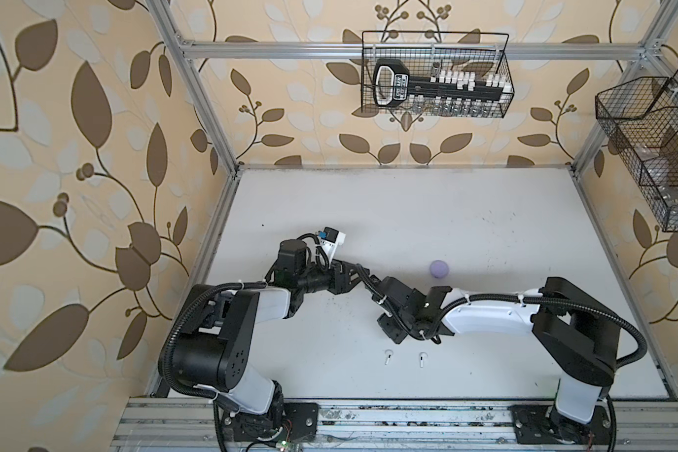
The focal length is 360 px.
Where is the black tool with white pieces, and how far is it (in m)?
(394, 84), 0.847 m
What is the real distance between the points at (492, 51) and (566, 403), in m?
0.781
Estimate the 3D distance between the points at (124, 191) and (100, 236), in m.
0.109
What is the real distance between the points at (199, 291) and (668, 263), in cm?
102.0
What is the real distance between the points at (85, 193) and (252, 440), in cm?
57.4
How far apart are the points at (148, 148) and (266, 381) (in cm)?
59.2
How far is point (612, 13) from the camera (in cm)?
87.5
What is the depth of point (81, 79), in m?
0.651
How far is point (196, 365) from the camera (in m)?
0.454
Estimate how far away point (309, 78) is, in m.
1.009
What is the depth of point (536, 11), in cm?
87.1
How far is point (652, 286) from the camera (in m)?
0.924
